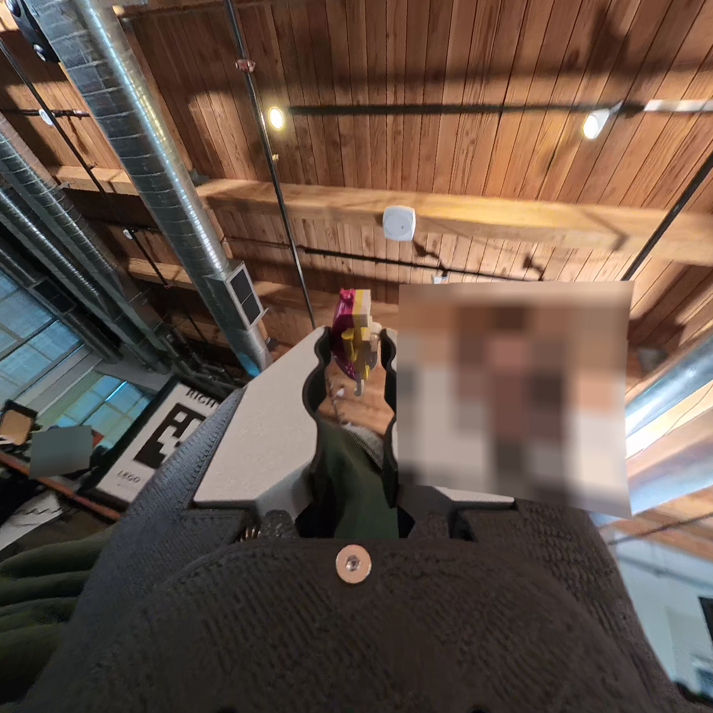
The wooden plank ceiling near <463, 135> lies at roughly 207.6 centimetres from the camera.
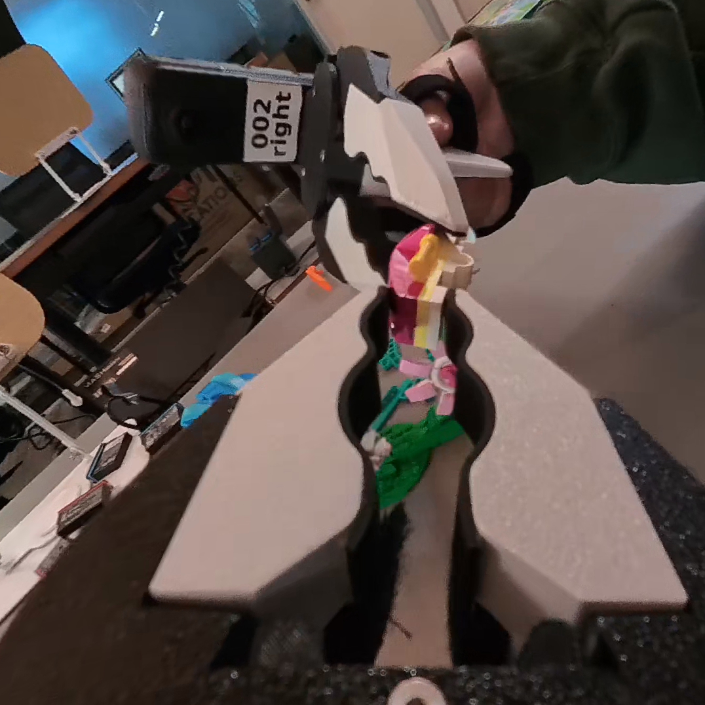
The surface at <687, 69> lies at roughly 24.4 centimetres from the camera.
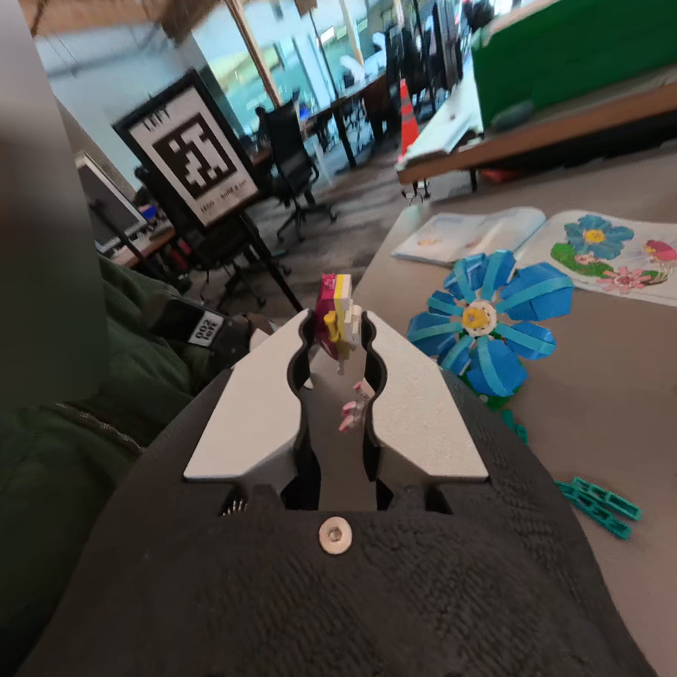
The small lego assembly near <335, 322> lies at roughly 12.9 centimetres from the camera.
